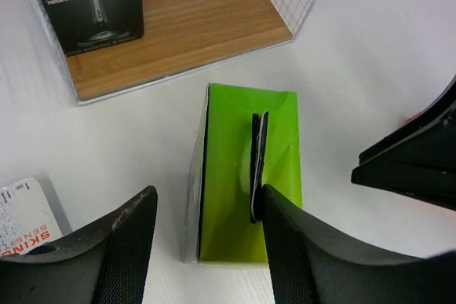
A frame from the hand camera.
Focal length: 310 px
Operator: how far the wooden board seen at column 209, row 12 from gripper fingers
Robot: Roughly 13.2 inches.
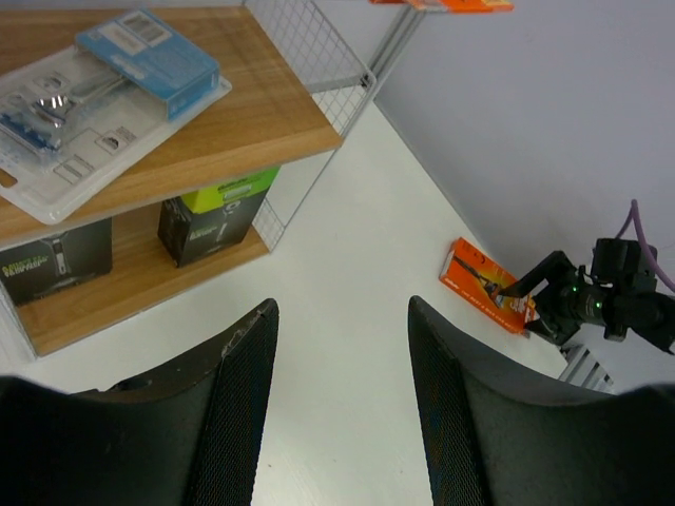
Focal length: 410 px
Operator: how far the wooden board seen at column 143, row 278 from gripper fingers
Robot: Roughly 16.5 inches.
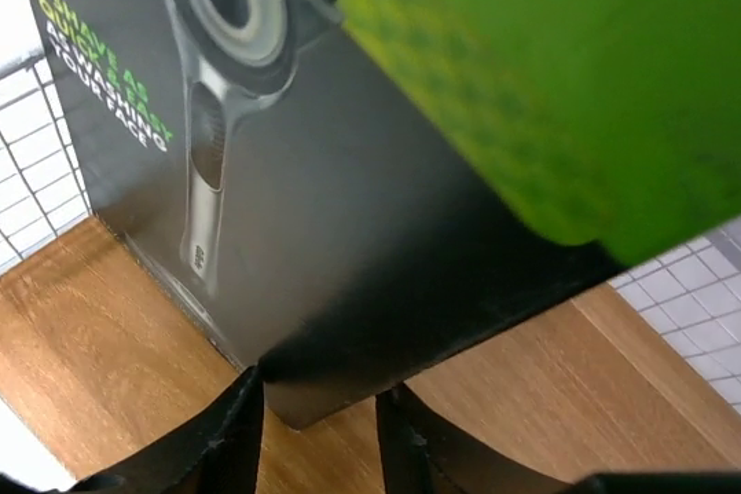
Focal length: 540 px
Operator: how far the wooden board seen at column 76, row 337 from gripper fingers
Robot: Roughly 3.0 inches.
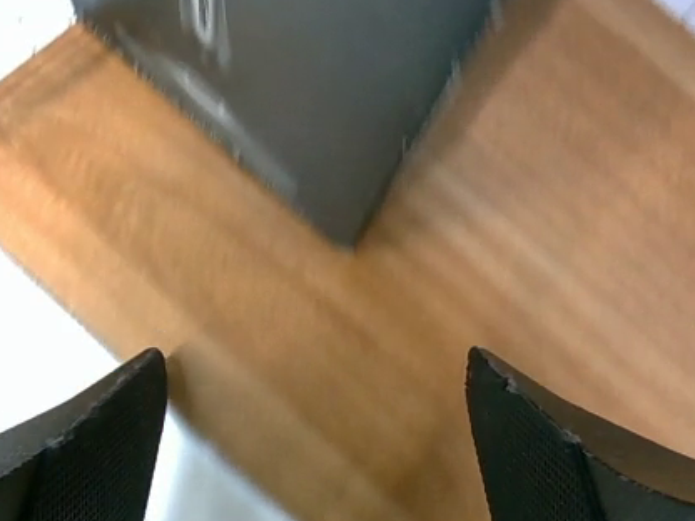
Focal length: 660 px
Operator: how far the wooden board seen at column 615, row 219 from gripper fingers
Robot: Roughly 3.9 inches.
